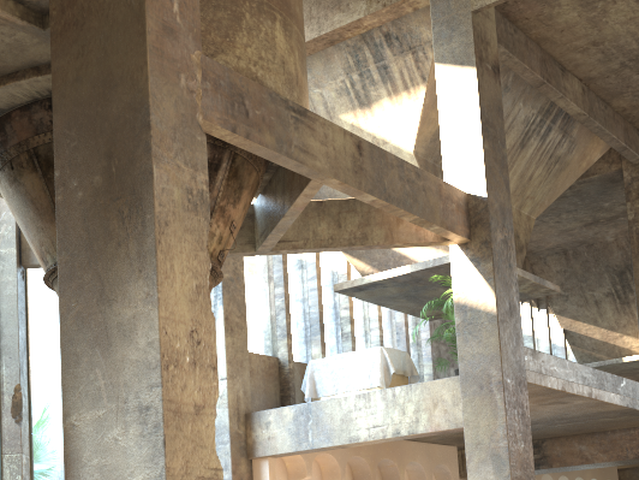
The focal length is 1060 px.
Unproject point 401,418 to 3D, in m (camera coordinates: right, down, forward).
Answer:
(1.16, 2.46, 14.64)

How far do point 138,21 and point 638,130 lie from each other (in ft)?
47.3

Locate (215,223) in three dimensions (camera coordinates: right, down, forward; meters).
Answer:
(-1.12, -0.17, 11.53)

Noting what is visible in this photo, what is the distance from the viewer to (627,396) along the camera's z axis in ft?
58.5

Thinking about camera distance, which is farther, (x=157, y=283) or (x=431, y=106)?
(x=431, y=106)

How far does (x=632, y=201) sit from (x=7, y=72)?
1360 centimetres

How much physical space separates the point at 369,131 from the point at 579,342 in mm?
12628

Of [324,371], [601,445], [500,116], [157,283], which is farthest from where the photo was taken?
[601,445]

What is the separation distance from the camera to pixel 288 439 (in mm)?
15698

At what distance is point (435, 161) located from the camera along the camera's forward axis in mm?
17394

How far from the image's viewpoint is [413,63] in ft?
53.6

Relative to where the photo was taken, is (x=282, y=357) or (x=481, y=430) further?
(x=282, y=357)

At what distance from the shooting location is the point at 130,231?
314 inches

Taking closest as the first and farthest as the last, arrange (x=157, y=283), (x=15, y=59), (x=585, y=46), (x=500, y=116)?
(x=157, y=283) → (x=15, y=59) → (x=500, y=116) → (x=585, y=46)

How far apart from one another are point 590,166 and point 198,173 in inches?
545

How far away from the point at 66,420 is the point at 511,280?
25.4ft

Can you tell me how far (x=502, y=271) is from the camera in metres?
14.1

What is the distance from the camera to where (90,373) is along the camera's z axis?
26.1 feet

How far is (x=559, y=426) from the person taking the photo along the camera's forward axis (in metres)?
18.8

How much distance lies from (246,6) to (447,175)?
4.40 meters

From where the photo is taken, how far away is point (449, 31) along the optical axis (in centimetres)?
1511

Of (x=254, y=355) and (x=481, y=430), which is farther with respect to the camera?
(x=254, y=355)

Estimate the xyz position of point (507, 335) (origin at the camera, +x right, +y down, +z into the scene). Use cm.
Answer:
(244, 123, 1382)
